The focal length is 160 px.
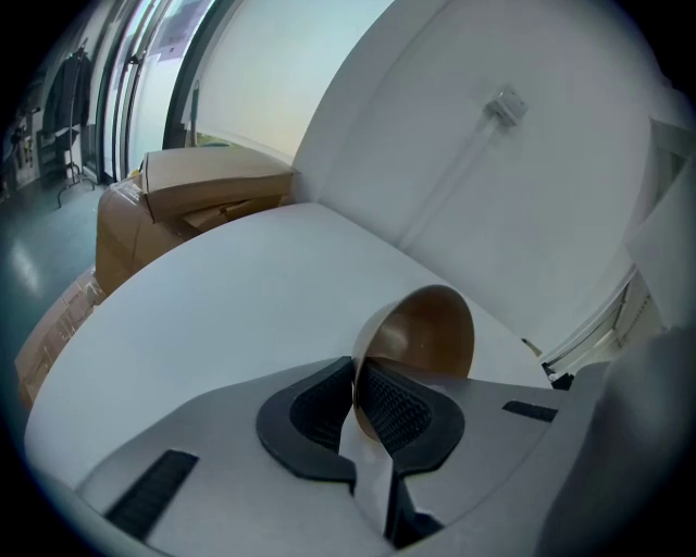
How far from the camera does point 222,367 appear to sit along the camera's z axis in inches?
3.59

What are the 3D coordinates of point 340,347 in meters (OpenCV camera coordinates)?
(-0.011, 0.069, 0.155)

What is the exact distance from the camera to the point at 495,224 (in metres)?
0.381

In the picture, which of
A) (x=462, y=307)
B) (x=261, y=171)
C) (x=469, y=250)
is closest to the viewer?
(x=462, y=307)

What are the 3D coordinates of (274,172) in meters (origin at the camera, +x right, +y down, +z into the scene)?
(-0.147, -0.201, 0.265)

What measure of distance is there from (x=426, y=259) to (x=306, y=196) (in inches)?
15.31

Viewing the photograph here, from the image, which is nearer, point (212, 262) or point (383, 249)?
point (212, 262)

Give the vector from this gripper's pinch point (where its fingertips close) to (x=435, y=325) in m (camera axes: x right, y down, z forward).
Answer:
(0.064, -0.012, 0.021)

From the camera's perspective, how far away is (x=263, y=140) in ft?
1.876

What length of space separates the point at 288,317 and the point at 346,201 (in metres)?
0.350

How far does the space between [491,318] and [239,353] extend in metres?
0.720

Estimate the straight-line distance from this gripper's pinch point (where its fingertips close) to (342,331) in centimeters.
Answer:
6.3

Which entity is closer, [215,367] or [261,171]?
[215,367]

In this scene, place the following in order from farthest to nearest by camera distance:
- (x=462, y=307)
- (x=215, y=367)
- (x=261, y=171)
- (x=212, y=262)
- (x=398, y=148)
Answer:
(x=398, y=148), (x=261, y=171), (x=212, y=262), (x=462, y=307), (x=215, y=367)

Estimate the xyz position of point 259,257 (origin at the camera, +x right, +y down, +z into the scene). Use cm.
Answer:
(-11.2, -2.5, 18.3)

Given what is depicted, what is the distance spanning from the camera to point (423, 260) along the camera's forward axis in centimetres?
48.0

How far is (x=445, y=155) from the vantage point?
1.016 ft

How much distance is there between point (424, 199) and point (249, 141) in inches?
32.63

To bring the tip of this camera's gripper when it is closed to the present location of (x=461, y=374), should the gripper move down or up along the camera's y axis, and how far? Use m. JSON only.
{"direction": "down", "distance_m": 0.035}

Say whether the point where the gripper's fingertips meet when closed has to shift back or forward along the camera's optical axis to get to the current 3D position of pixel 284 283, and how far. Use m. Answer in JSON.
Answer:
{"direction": "forward", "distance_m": 0.066}

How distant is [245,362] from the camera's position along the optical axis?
103mm

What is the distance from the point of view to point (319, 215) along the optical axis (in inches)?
13.43

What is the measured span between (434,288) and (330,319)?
110 millimetres

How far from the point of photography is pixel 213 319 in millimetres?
110

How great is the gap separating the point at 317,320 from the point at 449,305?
12.4cm

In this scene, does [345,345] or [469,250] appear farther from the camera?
[469,250]

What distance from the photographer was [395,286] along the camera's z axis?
294 millimetres
